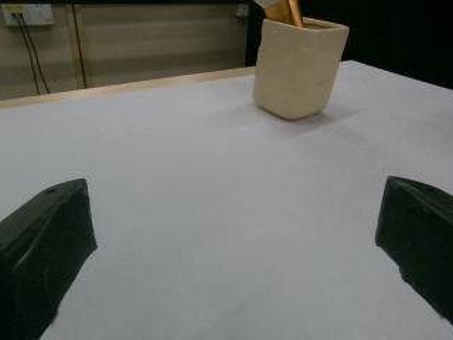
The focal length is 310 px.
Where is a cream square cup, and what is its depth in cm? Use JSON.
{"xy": [300, 53], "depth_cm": 33.7}
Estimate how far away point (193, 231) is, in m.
0.222
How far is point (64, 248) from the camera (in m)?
0.079
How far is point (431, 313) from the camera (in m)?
0.178
